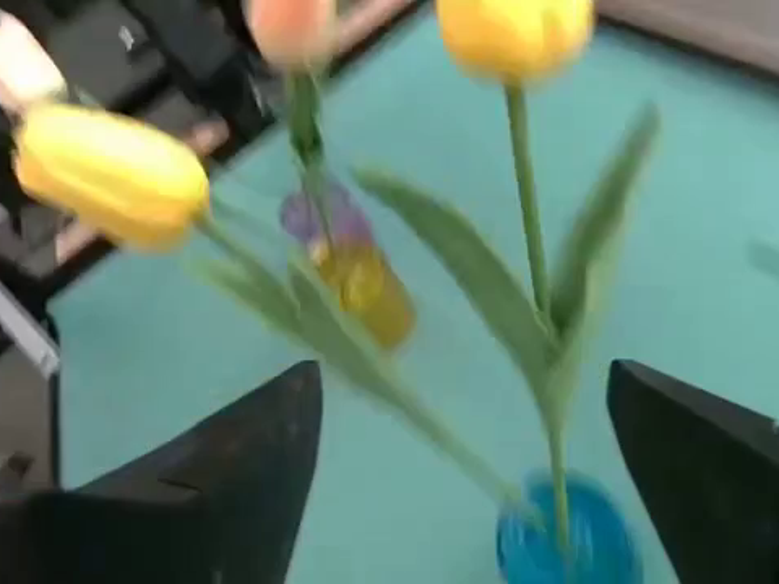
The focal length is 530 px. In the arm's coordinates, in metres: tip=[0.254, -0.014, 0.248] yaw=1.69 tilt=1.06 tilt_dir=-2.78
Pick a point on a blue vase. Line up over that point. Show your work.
Blue vase: pixel (578, 536)
Spot straight below the gripper: (608, 547)
Error right in the picture ≈ -0.012 m
Error up in the picture ≈ 0.004 m
Picture right, in the arm's axes = (cos(yaw), sin(yaw)) = (cos(1.69), sin(1.69)) = (-0.119, 0.993)
Picture up, in the arm's axes = (-sin(yaw), cos(yaw)) = (-0.993, -0.119)
Move = error right × picture right + error up × picture up = -0.012 × (-0.119, 0.993) + 0.004 × (-0.993, -0.119) = (-0.003, -0.012) m
New position = tip + move = (0.254, -0.014) + (-0.003, -0.012) = (0.251, -0.026) m
Length of the move = √((-0.003)² + (-0.012)²) = 0.012 m
Already lined up (within 0.02 m)? 0.012 < 0.02, so yes
